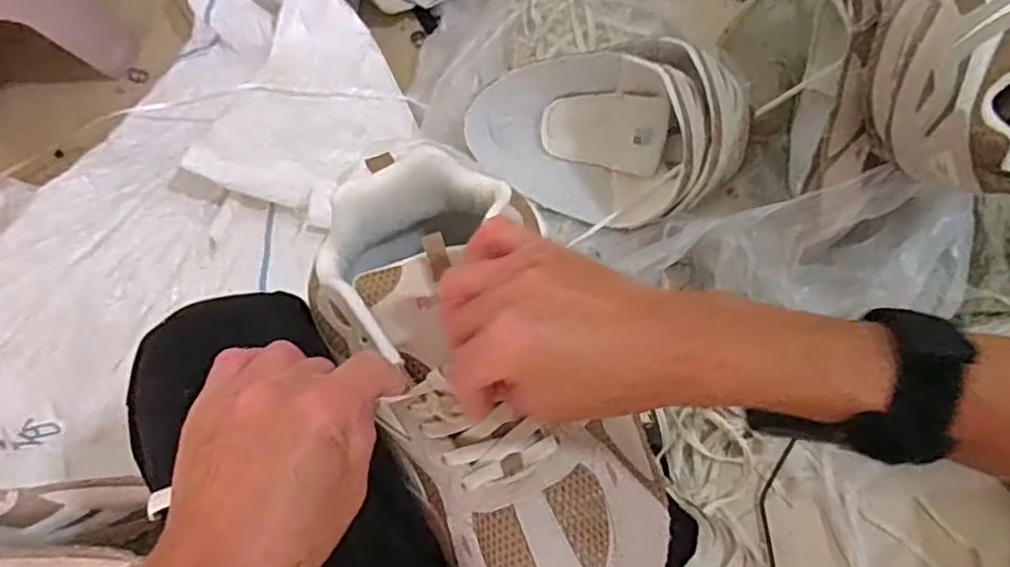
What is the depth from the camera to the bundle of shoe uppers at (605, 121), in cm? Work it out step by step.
Edges: (470, 155), (749, 103)
True size across the view ≈ 29.3 cm
Apparent size = √((749 - 470)² + (155 - 103)²) = 284 px
Focal length ≈ 670 px
Depth = focal length × true size / apparent size = 670 × 29.3 / 284 = 69.1 cm
